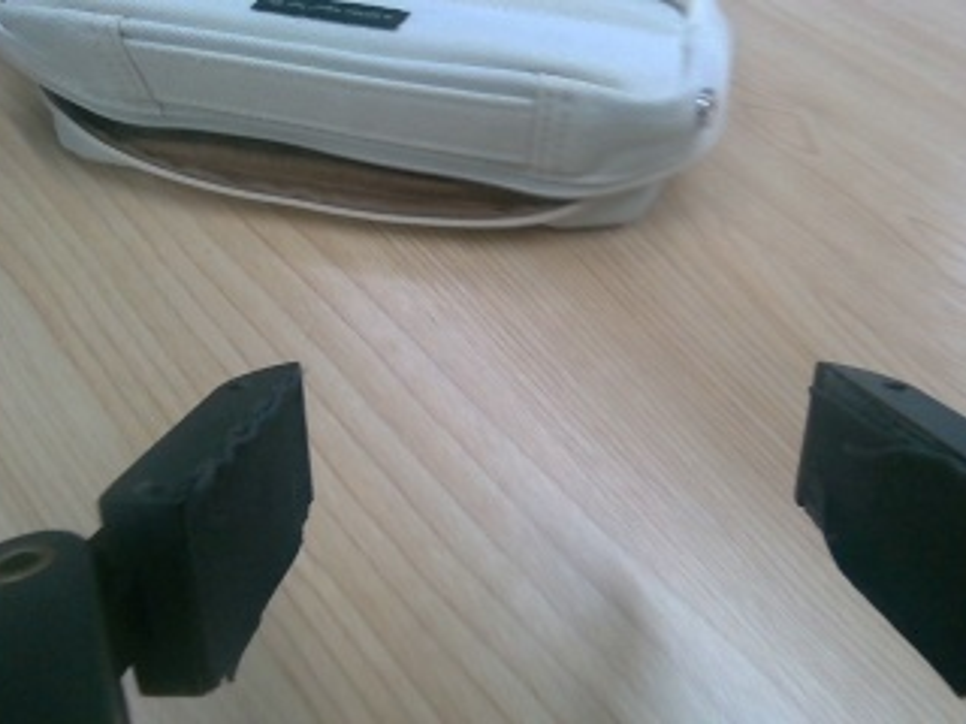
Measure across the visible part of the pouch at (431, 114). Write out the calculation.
Real size ≈ 20.6 cm
Opposite edges: (52, 114), (726, 114)
Size in pixels = 726 - 52 = 674 px
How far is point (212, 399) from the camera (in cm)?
8.6
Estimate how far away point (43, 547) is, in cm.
6.3
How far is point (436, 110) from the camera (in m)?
0.176
